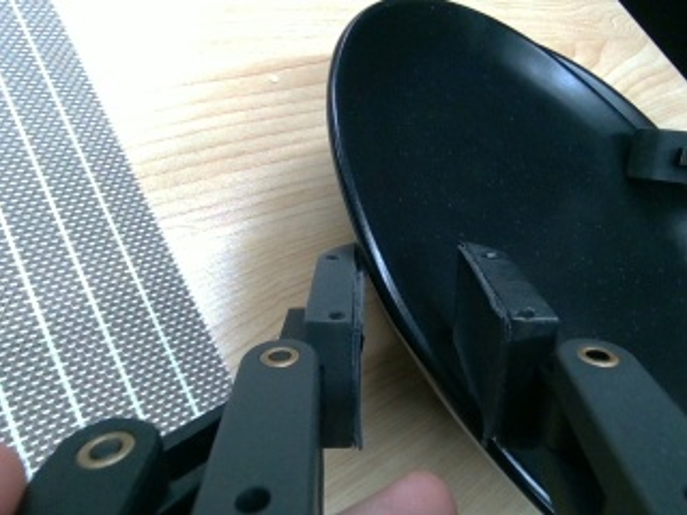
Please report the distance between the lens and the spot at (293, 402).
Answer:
Roughly 6.2 cm.
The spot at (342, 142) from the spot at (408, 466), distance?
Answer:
~10.4 cm
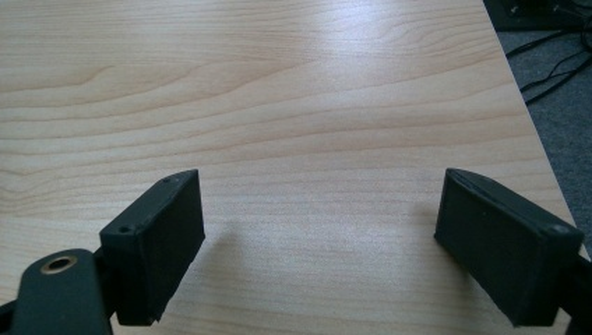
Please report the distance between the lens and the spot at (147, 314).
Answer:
Roughly 6.5 cm.
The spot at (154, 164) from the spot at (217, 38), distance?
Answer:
~8.0 cm
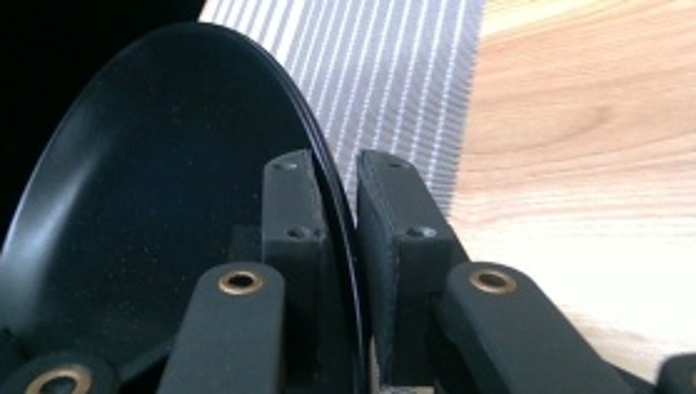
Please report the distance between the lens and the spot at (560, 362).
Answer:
Roughly 5.9 cm.
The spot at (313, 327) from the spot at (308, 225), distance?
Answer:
~1.4 cm
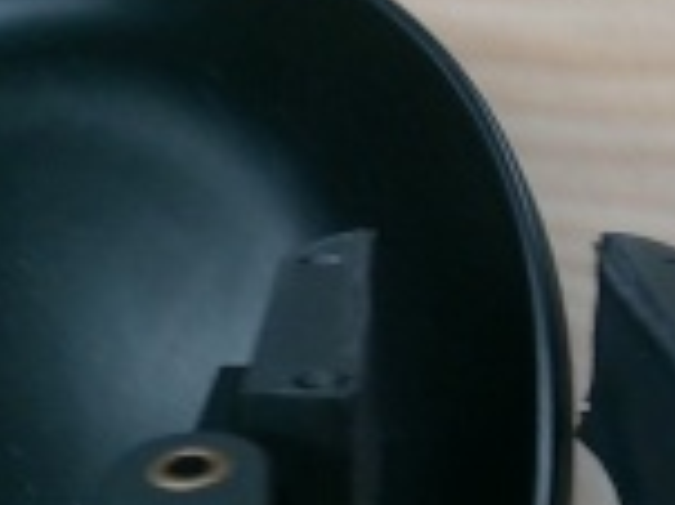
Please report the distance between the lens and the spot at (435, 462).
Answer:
Roughly 12.5 cm.
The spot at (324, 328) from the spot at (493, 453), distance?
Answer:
~4.0 cm
